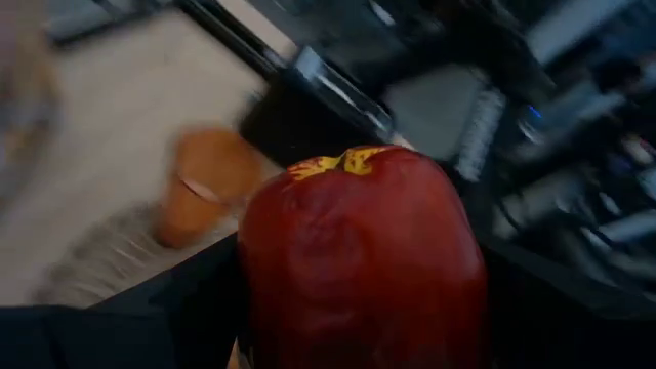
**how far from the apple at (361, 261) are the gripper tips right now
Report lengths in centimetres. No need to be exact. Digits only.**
4

